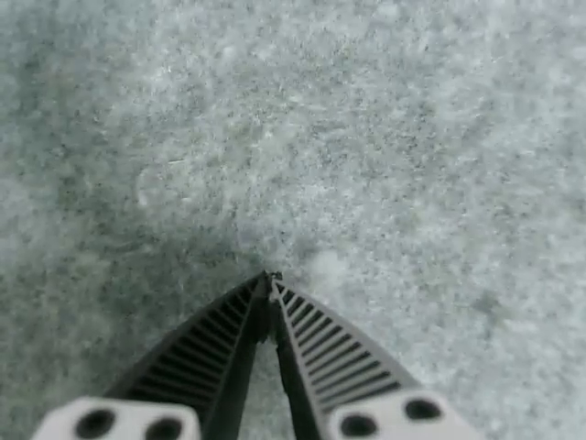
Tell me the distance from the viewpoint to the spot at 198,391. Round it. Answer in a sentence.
The spot at 198,391 lies at roughly 8 centimeters from the camera.
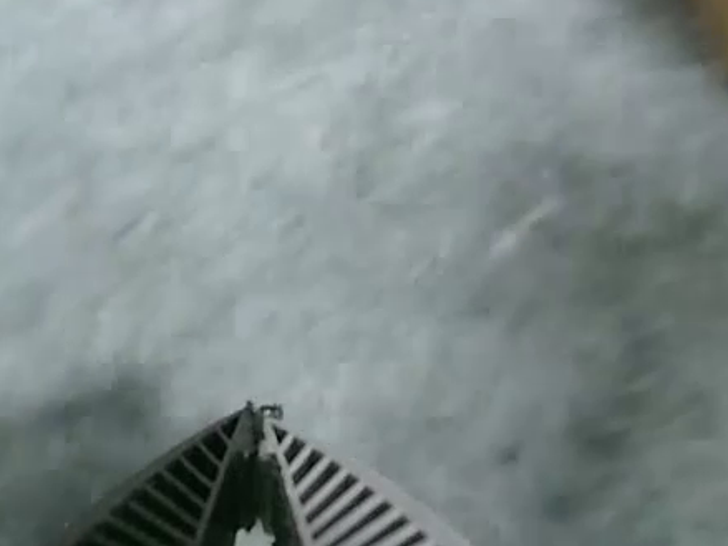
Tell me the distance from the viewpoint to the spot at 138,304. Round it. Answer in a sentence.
The spot at 138,304 lies at roughly 17 centimeters from the camera.
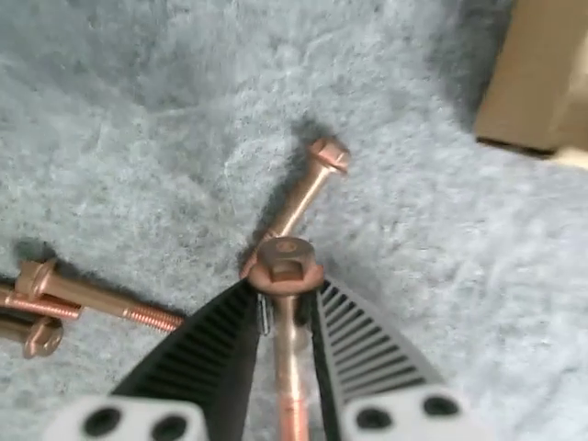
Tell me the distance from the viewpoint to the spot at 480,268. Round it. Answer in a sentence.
The spot at 480,268 lies at roughly 20 centimeters from the camera.
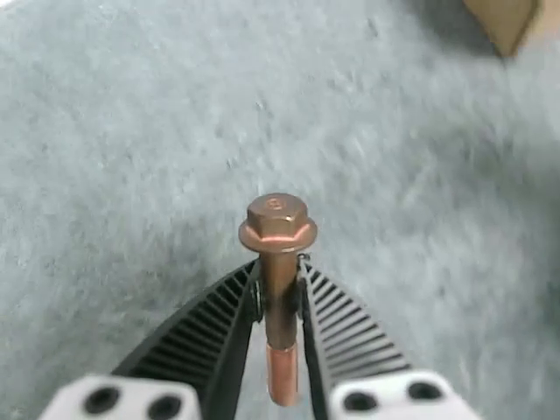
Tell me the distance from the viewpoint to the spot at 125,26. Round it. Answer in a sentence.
The spot at 125,26 lies at roughly 29 centimeters from the camera.
